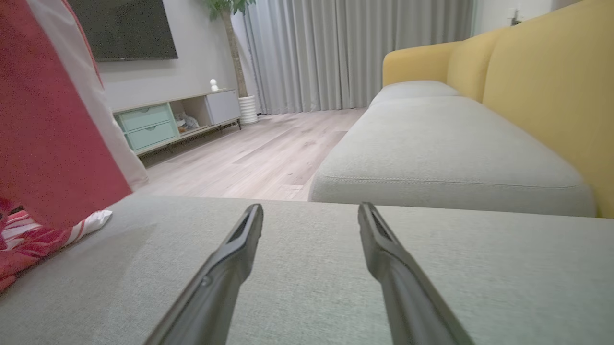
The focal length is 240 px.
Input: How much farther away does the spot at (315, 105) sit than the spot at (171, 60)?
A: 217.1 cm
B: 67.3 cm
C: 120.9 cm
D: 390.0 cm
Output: C
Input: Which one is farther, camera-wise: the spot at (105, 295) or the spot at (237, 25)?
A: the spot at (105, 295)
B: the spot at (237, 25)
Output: B
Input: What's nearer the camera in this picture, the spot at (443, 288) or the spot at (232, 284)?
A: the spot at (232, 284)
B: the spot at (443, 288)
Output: A
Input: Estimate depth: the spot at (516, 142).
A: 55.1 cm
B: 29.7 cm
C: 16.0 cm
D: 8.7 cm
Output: A
